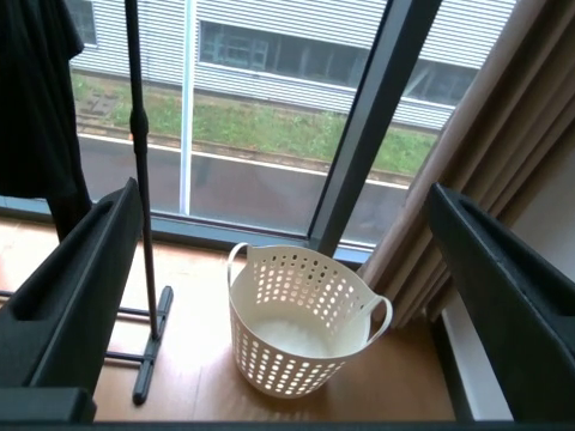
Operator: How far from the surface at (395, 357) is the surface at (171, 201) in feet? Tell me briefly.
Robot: Looks like 3.6 ft.
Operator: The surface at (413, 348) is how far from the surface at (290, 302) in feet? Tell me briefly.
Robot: My estimate is 1.6 ft.
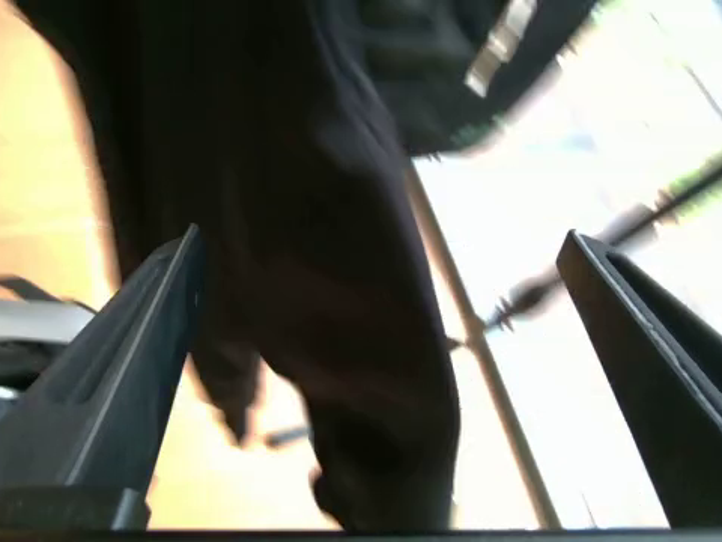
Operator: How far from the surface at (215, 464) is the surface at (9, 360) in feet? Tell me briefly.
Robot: Looks like 1.5 ft.
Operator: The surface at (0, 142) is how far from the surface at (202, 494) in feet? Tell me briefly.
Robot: My estimate is 3.4 ft.
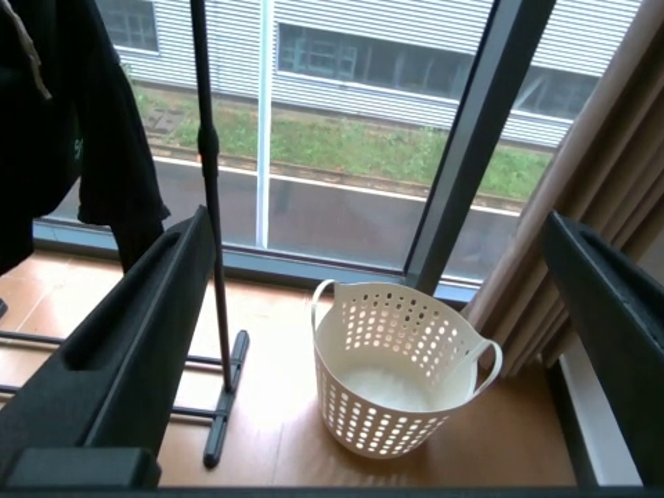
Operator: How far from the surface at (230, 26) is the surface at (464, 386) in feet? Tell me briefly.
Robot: Looks like 3.8 ft.
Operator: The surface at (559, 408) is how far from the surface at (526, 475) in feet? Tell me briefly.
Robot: My estimate is 0.9 ft.
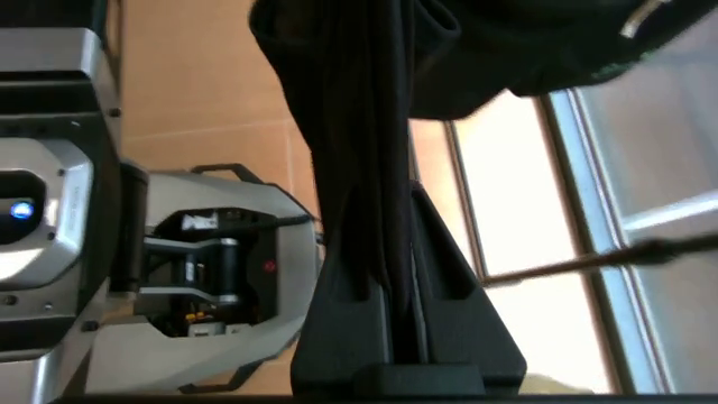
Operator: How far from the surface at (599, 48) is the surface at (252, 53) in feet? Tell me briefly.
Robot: Looks like 3.8 ft.
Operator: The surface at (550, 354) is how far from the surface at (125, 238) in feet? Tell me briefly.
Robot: My estimate is 4.2 ft.
